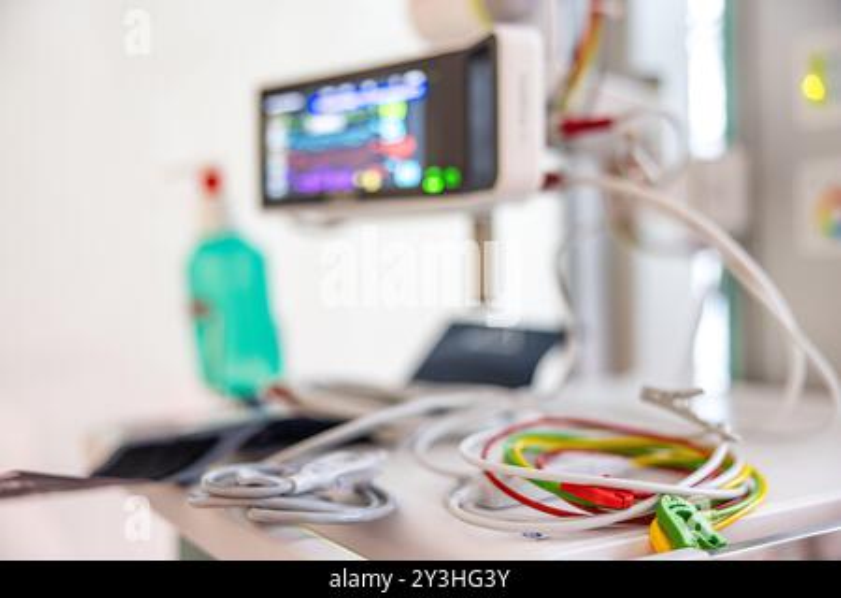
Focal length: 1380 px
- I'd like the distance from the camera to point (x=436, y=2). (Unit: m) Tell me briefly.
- The photo places point (x=436, y=2) at a depth of 1.28 meters.
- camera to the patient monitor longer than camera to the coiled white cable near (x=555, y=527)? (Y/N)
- Y.
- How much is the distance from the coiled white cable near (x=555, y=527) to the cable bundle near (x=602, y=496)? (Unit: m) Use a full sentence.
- Going straight from the coiled white cable near (x=555, y=527) to the cable bundle near (x=602, y=496) covers 0.04 meters.
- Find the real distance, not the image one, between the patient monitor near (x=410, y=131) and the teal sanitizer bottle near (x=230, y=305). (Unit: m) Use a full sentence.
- Measured point to point, the patient monitor near (x=410, y=131) and the teal sanitizer bottle near (x=230, y=305) are 0.34 meters apart.
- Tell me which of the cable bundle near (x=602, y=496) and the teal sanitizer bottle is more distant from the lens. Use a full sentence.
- Comparing the teal sanitizer bottle and the cable bundle near (x=602, y=496), the more distant object is the teal sanitizer bottle.
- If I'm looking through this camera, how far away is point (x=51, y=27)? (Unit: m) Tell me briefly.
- The distance from the camera to point (x=51, y=27) is 1.46 meters.
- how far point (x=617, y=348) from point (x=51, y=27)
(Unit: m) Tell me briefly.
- The distance separating point (x=617, y=348) and point (x=51, y=27) is roughly 0.78 meters.
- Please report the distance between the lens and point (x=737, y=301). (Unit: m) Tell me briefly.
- The depth of point (x=737, y=301) is 1.54 meters.
